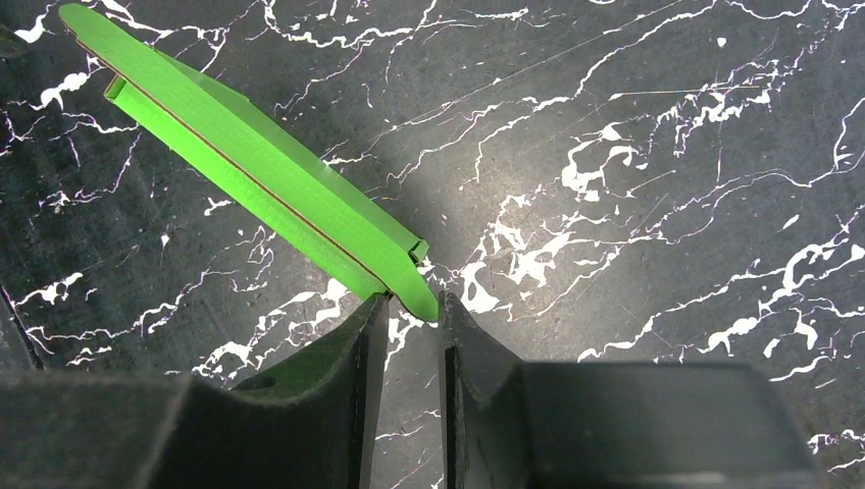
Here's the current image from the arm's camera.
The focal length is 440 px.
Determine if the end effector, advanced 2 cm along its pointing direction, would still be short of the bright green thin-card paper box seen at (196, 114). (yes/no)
Yes.
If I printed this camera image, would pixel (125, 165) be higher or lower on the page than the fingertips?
Higher.
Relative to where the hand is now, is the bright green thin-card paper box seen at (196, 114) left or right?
Left.
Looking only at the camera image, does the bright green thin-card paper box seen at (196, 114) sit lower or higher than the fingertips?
Higher.
